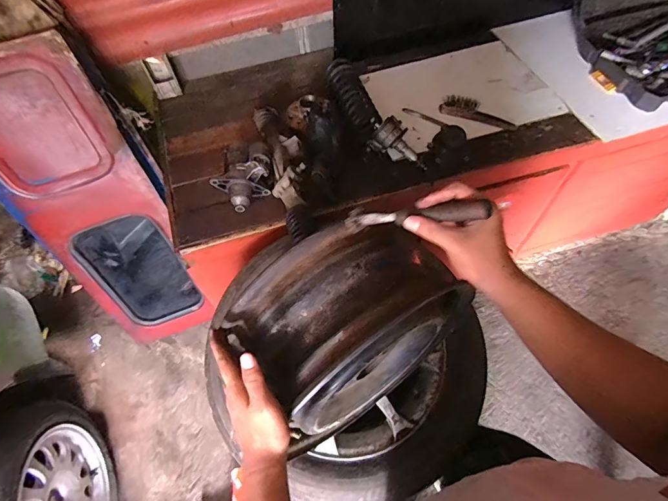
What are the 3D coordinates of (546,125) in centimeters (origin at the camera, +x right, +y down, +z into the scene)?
(57.2, -33.7, 103.8)

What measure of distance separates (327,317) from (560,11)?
1.269 m

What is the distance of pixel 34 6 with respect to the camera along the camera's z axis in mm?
823

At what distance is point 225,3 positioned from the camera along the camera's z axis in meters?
1.021

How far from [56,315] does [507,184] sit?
65.99 inches

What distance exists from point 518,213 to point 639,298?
0.668 metres

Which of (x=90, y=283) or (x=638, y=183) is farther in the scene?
(x=638, y=183)

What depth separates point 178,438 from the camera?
54.67 inches

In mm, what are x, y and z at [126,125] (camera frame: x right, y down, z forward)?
(-552, -333, 1020)

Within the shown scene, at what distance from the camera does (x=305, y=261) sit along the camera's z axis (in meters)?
0.479

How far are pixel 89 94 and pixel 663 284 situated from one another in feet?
6.430

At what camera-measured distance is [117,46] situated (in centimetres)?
101.3

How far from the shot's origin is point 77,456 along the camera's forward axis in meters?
1.206

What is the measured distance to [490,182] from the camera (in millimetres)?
1024

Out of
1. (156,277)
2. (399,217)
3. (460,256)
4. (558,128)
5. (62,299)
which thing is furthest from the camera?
(62,299)

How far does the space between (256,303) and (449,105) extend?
84.0 cm

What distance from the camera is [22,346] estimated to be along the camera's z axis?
1161 millimetres

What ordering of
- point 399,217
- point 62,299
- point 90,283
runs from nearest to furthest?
1. point 399,217
2. point 90,283
3. point 62,299

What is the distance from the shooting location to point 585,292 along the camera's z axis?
145.0 centimetres

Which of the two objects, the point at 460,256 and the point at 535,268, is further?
the point at 535,268

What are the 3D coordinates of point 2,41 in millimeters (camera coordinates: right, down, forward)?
(-714, -451, 826)

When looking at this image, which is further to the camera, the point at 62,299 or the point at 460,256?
the point at 62,299

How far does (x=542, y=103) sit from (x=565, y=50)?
26.4 centimetres
